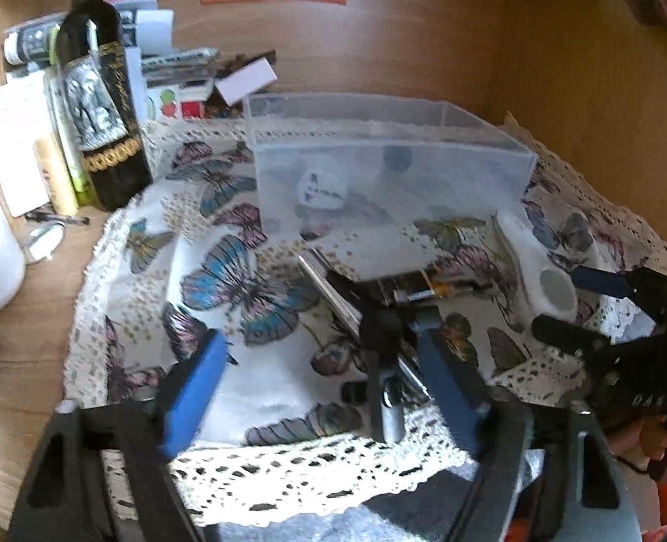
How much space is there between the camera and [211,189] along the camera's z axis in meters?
0.25

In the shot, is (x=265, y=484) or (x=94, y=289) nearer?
(x=265, y=484)

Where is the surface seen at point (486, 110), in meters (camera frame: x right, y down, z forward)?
(0.310, -0.314, 0.479)

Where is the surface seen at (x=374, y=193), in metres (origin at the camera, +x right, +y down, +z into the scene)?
(0.030, -0.056, 0.211)

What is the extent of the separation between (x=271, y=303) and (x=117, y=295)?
0.10 m

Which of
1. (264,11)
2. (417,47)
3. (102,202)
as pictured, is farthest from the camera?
(417,47)

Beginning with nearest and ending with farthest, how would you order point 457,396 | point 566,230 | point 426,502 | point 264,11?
point 457,396, point 426,502, point 566,230, point 264,11

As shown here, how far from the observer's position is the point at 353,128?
0.36 metres

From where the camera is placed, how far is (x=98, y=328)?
0.14 metres

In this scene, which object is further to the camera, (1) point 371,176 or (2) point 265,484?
(1) point 371,176

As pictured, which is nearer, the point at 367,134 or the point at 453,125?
the point at 453,125

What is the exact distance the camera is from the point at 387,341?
12.0 centimetres

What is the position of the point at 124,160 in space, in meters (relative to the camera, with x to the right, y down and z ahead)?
(-0.193, -0.100, 0.214)

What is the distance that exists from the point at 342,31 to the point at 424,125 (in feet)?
0.62

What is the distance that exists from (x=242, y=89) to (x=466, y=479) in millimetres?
404

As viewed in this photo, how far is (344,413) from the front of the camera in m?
0.13

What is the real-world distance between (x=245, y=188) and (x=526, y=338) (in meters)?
0.25

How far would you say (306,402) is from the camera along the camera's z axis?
130 millimetres

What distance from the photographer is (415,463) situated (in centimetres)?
10.9

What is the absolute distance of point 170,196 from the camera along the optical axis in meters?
0.23

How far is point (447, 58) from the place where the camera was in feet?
1.31

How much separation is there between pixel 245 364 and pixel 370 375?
0.206 feet

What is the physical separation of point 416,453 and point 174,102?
0.36 metres
